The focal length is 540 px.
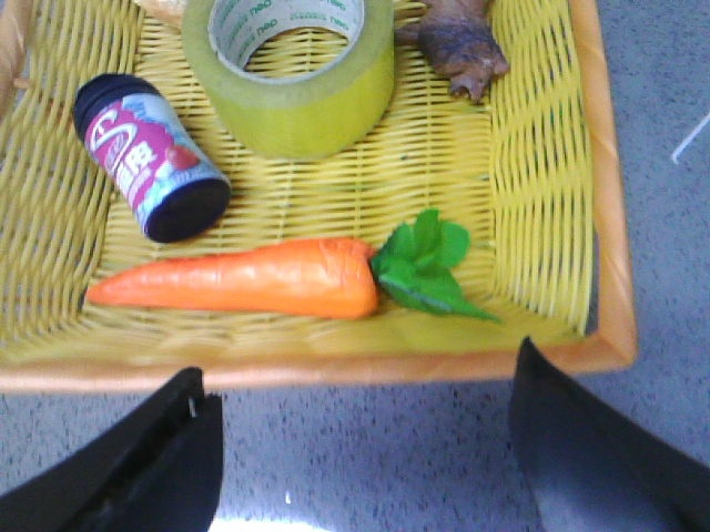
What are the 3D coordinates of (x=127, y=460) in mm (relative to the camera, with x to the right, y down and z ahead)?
(-32, 30, 79)

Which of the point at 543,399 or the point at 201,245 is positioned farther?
the point at 201,245

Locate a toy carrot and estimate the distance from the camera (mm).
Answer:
(239, 278), 253 mm

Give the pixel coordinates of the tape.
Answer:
[291, 75]

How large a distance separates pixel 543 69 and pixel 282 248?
164mm

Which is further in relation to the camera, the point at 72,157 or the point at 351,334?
the point at 72,157

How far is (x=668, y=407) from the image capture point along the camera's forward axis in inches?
10.69

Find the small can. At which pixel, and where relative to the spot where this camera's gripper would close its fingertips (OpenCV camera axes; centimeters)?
(150,154), offset (-9.9, -7.9, 14.4)

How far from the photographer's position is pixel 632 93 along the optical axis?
333 mm

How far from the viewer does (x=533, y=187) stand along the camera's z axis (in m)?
0.276

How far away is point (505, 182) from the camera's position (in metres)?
0.294

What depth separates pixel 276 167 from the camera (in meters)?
0.311

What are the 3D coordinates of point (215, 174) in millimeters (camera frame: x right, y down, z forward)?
(-66, -38, 267)

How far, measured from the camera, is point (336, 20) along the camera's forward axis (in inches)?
12.95

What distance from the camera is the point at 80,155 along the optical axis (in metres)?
0.297

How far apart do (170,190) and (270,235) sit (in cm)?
6.2

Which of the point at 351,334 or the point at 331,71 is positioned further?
the point at 331,71

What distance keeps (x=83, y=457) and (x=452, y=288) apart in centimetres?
19.4

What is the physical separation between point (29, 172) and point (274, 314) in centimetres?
14.1

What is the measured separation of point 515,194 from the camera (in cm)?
28.6
